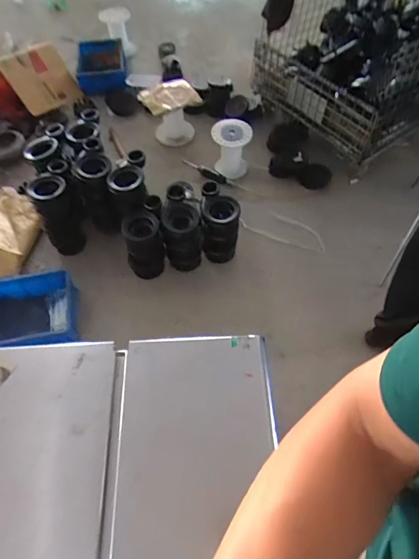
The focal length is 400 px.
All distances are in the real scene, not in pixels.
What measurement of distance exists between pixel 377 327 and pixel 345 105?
3.119ft

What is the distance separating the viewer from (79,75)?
2428mm

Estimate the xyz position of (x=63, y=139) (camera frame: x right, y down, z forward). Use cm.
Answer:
(-59.1, -56.8, 163.6)

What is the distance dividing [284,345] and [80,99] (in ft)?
5.550

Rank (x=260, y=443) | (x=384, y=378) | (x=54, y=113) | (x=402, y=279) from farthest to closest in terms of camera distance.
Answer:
(x=54, y=113) → (x=402, y=279) → (x=260, y=443) → (x=384, y=378)

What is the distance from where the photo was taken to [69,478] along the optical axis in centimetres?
64.7

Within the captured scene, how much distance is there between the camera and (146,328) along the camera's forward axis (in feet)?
5.105

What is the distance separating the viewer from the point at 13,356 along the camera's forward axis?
0.743m

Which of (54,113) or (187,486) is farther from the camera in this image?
(54,113)

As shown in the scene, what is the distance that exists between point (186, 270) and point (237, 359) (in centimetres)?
102.7

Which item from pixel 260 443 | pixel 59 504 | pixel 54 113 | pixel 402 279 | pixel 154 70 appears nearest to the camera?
pixel 59 504

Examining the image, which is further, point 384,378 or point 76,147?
point 76,147

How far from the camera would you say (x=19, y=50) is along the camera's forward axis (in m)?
2.126

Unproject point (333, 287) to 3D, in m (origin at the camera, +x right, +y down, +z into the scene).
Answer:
(0.526, 0.032, 1.706)

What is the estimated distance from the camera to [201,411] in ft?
2.340

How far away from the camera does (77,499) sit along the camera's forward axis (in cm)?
63.8

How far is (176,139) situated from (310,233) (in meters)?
0.897

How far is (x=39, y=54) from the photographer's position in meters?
2.055

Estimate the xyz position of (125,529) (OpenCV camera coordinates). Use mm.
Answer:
(-129, 380, 616)

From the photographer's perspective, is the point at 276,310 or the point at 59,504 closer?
the point at 59,504

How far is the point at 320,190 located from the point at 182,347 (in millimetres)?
1509

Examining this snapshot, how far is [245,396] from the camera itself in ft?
2.343

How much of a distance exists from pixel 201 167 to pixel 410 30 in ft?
4.023
